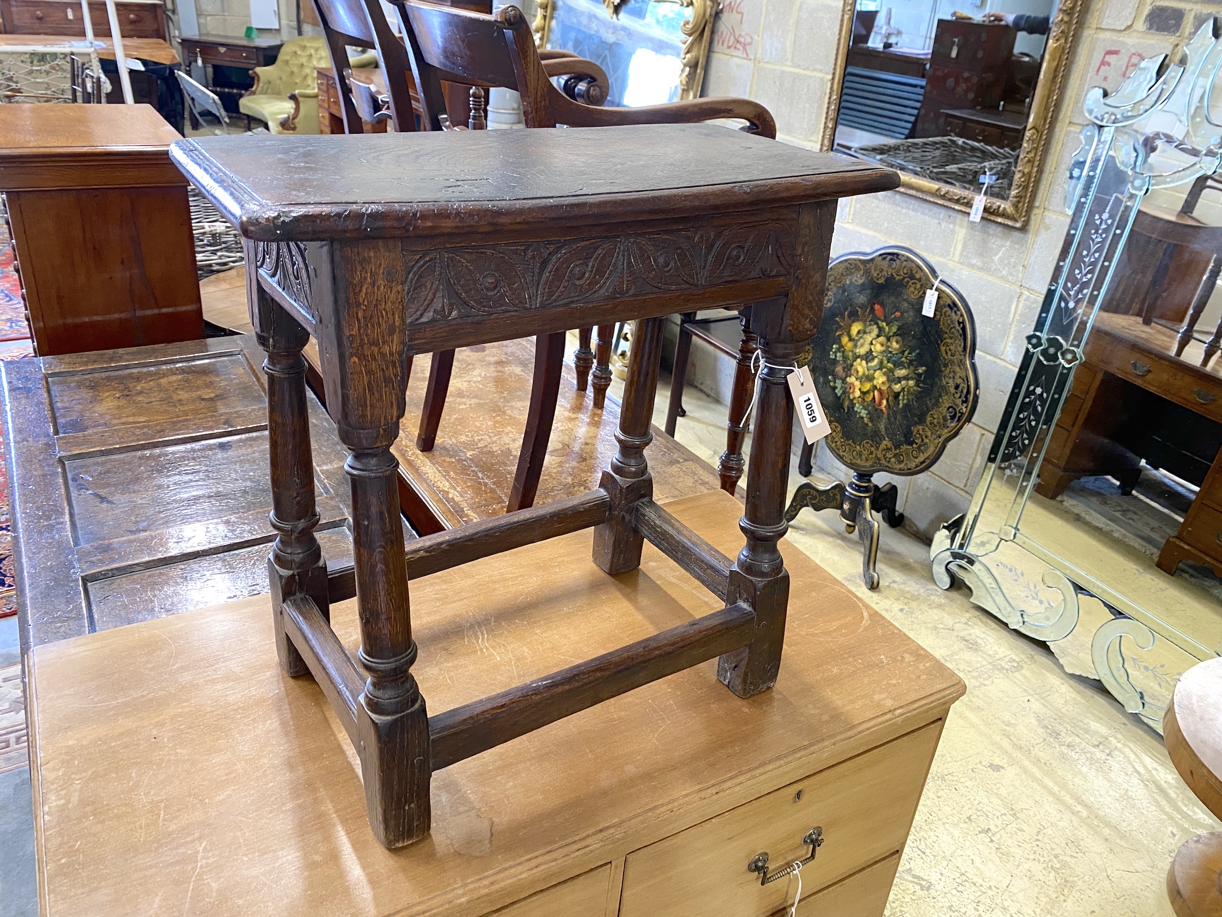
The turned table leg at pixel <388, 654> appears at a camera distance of 77 centimeters.
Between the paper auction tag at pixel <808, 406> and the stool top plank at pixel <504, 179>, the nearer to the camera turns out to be the stool top plank.
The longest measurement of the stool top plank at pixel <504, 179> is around 44 centimeters.
